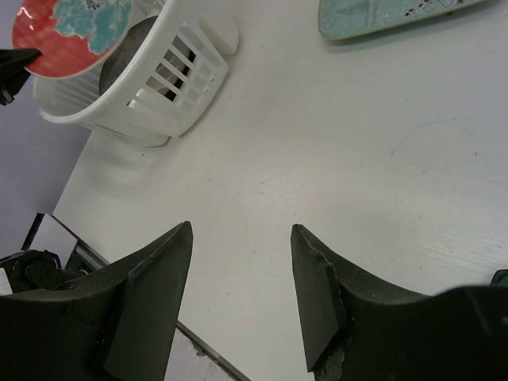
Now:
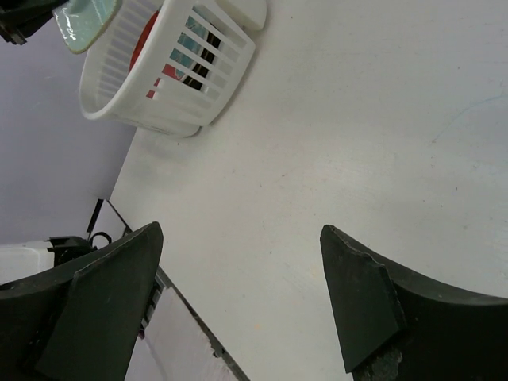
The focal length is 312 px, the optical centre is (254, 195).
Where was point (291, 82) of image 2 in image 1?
[265, 101]
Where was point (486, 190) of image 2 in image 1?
[432, 189]
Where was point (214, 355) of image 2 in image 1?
[198, 355]
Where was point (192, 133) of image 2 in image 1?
[161, 143]
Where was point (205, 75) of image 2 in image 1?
[182, 90]
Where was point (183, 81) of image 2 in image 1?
[164, 93]
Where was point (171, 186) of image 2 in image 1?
[137, 196]
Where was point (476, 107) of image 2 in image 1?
[421, 129]
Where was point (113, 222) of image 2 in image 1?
[60, 237]
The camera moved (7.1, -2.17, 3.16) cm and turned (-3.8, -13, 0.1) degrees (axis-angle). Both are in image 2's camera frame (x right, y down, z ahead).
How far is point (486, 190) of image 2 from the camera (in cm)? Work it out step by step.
In image 1: (432, 189)
Lens distortion: small
Corrected for the turn = (432, 189) rotated by (3.8, 13, -0.1) degrees = (543, 165)
Shift in x = 543 − 486 = 57 px
Pixels from centre = 543 − 254 = 289 px
Depth = (focal length × move right − pixels from centre × move ahead) ÷ shift = (312 × 7.1 − 289 × 3.16) ÷ 57 = (2215.2 − 913.24) ÷ 57 = 1301.96 ÷ 57 = 22.8 cm
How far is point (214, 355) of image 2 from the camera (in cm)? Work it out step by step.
In image 1: (198, 355)
Lens distortion: small
Corrected for the turn = (198, 355) rotated by (3.8, 13, -0.1) degrees = (270, 328)
Shift in x = 270 − 214 = 56 px
Pixels from centre = 270 − 254 = 16 px
Depth = (focal length × move right − pixels from centre × move ahead) ÷ shift = (312 × 7.1 − 16 × 3.16) ÷ 56 = (2215.2 − 50.56) ÷ 56 = 2164.64 ÷ 56 = 38.7 cm
